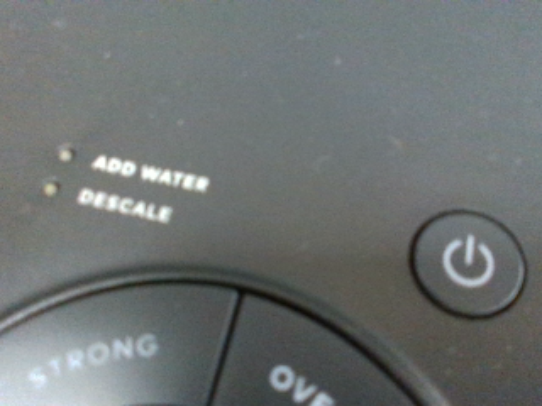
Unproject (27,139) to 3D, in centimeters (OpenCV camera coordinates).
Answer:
(-3.2, -0.8, 6.7)

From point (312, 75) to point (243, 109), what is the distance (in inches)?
0.41

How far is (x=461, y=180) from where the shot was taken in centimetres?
6.2

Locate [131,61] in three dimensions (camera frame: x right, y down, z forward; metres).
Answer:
(-0.020, -0.019, 0.071)

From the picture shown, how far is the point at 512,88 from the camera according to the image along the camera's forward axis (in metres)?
0.067

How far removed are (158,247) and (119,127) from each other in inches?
0.69

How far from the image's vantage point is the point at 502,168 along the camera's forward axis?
6.2 centimetres

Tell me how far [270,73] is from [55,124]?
0.029 meters

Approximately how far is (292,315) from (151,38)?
43 millimetres

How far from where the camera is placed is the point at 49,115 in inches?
2.67

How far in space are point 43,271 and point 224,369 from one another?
2.4 cm

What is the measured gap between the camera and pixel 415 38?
0.071 metres

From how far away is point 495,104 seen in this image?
2.60 inches

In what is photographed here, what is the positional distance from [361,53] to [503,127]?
0.068 ft

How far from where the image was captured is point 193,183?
0.208 feet

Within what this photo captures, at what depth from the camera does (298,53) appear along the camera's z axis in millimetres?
70

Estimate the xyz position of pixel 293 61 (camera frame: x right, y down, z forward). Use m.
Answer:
(0.002, -0.019, 0.070)

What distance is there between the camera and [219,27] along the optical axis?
0.238 ft
